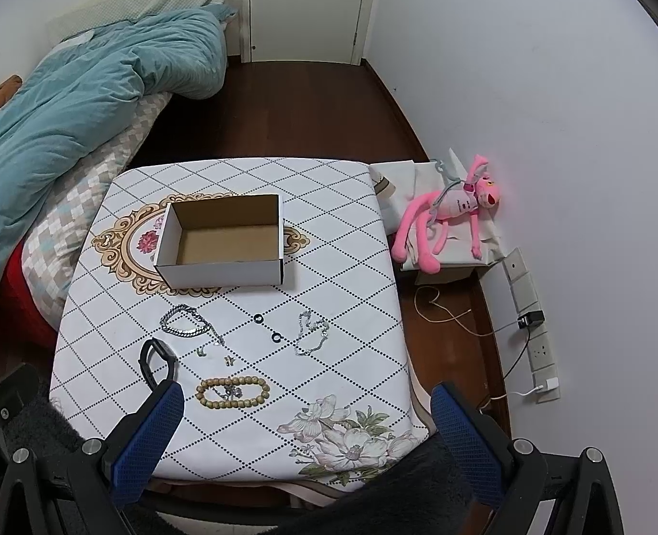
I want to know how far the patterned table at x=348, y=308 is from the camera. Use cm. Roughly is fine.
I'd say 43 cm.
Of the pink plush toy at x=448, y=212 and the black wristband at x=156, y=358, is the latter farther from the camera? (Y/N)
N
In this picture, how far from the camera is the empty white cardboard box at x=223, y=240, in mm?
Depth: 462 mm.
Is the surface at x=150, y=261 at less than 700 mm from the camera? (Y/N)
Y
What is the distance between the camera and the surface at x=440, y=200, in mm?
Approximately 868 mm.
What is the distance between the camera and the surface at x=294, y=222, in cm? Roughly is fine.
Depth: 50 cm.
